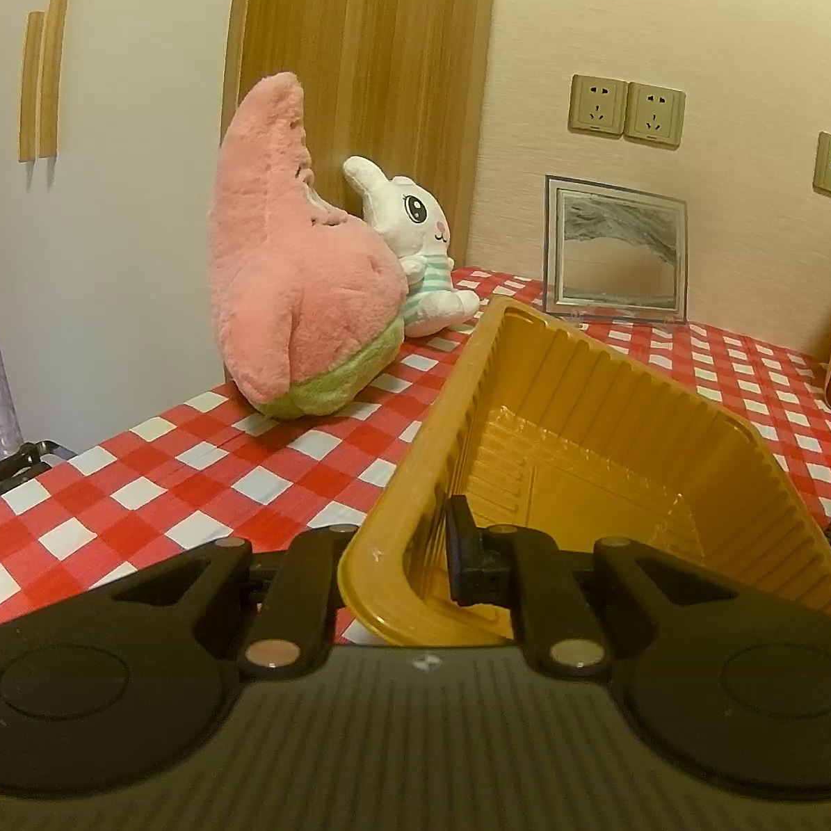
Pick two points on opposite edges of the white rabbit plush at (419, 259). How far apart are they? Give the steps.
True size ≈ 15.7 cm
Edges: (389, 178), (446, 328)
Size in pixels = √((446 - 389)² + (328 - 178)²) = 160 px
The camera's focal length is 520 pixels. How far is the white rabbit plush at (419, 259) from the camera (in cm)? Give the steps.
Depth = focal length × true size / size in pixels = 520 × 15.7 / 160 = 51.0 cm
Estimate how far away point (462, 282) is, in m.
0.722
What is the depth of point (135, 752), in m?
0.038
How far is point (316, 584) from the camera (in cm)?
7.8
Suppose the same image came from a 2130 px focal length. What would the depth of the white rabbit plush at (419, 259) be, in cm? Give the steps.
Depth = focal length × true size / size in pixels = 2130 × 15.7 / 160 = 209.0 cm
